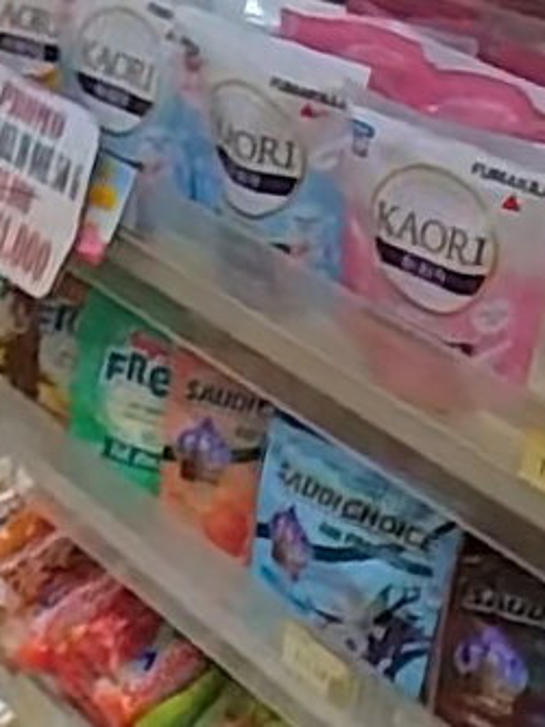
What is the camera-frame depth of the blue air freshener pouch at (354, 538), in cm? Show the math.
Edge pixels: (274, 415), (419, 698)
True size across the view ≈ 17.3 cm
Apparent size = √((419 - 274)² + (698 - 415)²) = 318 px
Focal length ≈ 1270 px
Distance from the camera = focal length · true size / apparent size = 1270 · 17.3 / 318 = 69.1 cm
